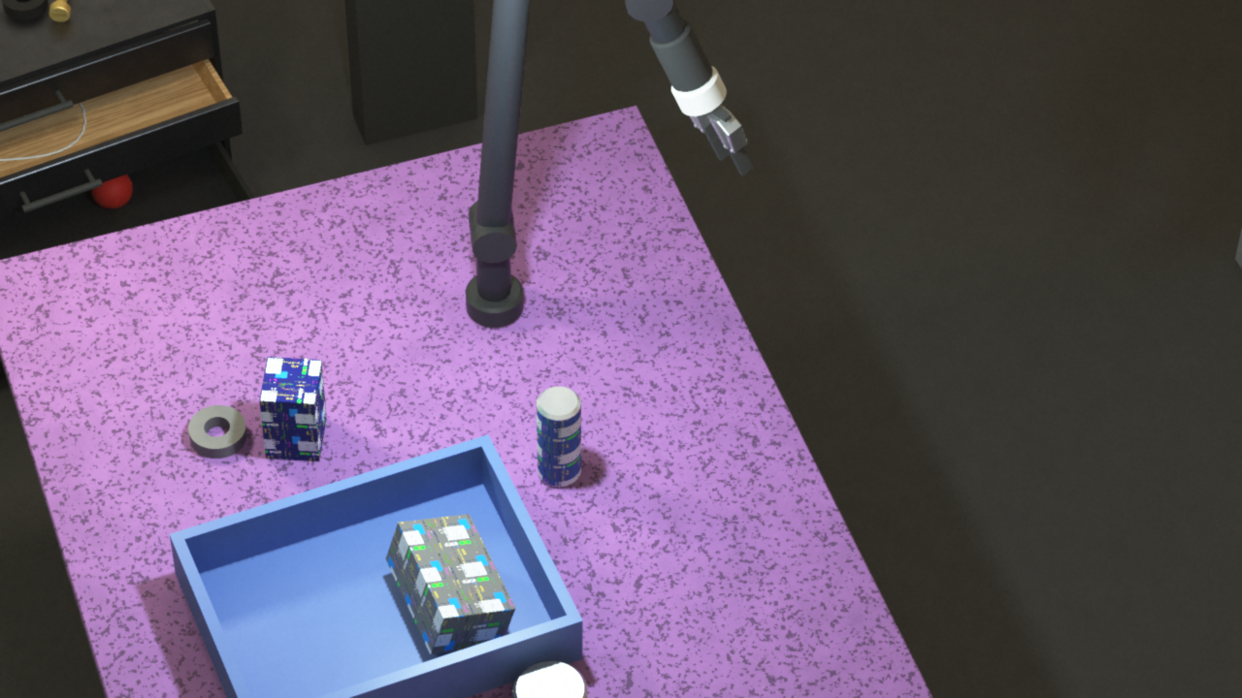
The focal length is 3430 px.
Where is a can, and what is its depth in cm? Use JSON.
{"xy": [559, 436], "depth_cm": 408.4}
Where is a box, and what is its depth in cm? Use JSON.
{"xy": [293, 408], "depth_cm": 411.0}
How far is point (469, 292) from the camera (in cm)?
432.2
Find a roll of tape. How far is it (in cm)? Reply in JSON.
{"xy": [218, 443], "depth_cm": 417.7}
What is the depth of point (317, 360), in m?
4.14
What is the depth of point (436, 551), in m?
3.99
